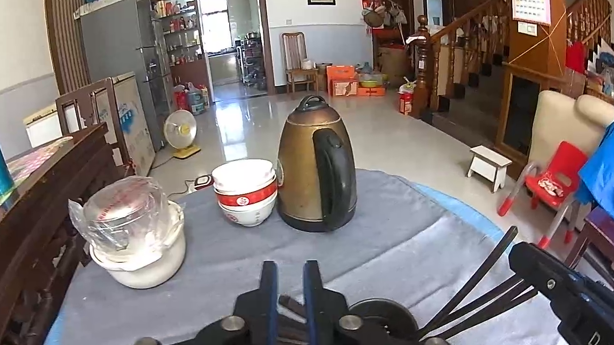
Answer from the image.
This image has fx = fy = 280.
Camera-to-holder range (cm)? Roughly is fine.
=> 26 centimeters
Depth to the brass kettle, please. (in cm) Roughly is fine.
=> 46 centimeters
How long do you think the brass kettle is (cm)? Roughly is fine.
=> 25 centimeters
